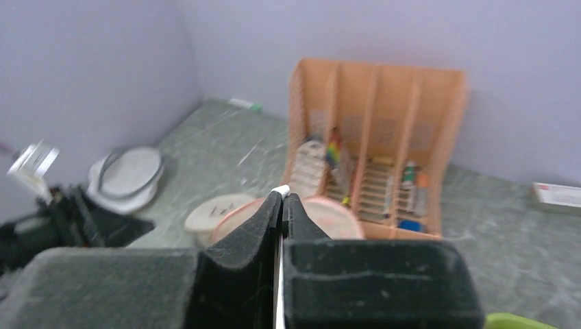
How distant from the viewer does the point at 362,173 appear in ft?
2.275

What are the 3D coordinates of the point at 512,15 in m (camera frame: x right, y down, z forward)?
(0.378, -0.257, 0.512)

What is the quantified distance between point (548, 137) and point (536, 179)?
0.411 feet

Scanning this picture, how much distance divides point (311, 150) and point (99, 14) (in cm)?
58.1

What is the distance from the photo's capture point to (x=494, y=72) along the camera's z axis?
1.918ft

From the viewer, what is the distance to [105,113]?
0.754 m

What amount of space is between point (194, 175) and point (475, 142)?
711mm

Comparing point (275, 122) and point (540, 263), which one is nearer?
point (540, 263)

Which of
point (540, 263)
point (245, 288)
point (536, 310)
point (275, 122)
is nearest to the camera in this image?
point (245, 288)

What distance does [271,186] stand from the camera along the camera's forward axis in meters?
0.755

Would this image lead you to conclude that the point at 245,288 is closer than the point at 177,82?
Yes

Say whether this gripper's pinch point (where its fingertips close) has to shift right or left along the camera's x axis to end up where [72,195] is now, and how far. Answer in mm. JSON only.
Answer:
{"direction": "left", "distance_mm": 257}

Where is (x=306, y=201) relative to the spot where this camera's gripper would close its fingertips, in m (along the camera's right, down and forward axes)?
(0.025, 0.051, 0.396)

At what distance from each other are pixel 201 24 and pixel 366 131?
59.0 centimetres

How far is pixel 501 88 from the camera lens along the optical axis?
59.7 centimetres

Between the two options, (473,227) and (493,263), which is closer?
(493,263)

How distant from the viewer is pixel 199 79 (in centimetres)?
101.5

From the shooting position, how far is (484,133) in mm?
677

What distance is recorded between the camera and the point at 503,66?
0.569 metres

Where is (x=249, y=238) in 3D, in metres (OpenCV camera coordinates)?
(-0.013, 0.022, 0.086)

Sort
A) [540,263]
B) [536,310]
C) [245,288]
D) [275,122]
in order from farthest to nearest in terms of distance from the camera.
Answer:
[275,122] > [540,263] > [536,310] > [245,288]

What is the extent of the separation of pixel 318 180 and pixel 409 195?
8.40 inches

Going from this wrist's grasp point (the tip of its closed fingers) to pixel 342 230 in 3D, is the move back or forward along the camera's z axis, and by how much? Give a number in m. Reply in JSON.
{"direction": "forward", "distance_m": 0.373}

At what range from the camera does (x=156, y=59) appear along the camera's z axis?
33.26 inches

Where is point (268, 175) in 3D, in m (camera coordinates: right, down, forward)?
(-0.071, 0.033, 0.780)

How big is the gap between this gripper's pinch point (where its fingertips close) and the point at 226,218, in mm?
393

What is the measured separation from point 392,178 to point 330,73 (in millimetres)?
296
